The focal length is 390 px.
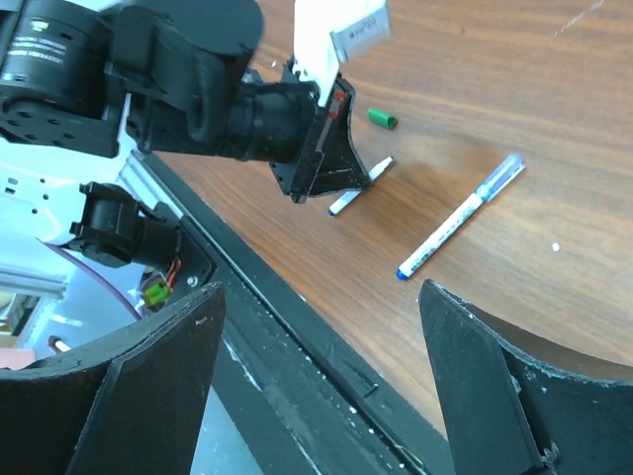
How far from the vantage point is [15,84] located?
203 mm

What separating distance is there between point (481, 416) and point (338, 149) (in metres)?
0.27

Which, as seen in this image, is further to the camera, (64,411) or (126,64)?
(126,64)

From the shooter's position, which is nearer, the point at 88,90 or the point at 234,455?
the point at 88,90

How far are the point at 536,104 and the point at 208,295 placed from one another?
30.7 centimetres

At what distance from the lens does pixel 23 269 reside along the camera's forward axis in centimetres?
70.1

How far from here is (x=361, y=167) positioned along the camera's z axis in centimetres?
35.7

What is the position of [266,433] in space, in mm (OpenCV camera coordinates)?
(-56, 184, 374)

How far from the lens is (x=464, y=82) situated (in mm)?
355

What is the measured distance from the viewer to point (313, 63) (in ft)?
0.87

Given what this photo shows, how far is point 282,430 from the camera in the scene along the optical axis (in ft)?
1.20

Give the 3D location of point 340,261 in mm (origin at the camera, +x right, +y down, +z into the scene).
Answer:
(16, 18, 385)

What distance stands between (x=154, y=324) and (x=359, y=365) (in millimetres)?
269

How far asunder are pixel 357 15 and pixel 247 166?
0.30 meters

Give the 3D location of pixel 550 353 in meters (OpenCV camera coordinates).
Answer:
(0.050, 0.024, 0.084)

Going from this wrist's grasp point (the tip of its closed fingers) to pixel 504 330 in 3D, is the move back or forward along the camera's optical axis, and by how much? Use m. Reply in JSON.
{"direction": "back", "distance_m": 0.051}

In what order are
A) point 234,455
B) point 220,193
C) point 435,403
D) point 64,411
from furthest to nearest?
1. point 220,193
2. point 234,455
3. point 435,403
4. point 64,411

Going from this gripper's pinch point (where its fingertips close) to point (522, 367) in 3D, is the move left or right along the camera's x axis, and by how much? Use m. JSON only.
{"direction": "right", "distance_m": 0.040}

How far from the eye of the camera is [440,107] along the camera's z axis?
0.36 meters

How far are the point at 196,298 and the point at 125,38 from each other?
151 mm

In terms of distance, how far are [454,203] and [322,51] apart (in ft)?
0.54

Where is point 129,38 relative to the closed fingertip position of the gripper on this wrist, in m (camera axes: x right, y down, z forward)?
(-0.096, -0.121, 0.043)

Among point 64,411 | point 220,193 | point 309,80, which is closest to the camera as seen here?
point 64,411

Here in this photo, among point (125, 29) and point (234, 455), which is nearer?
point (125, 29)

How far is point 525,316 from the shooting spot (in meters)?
0.28

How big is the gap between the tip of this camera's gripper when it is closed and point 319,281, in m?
0.24

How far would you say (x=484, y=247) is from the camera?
30.6 cm
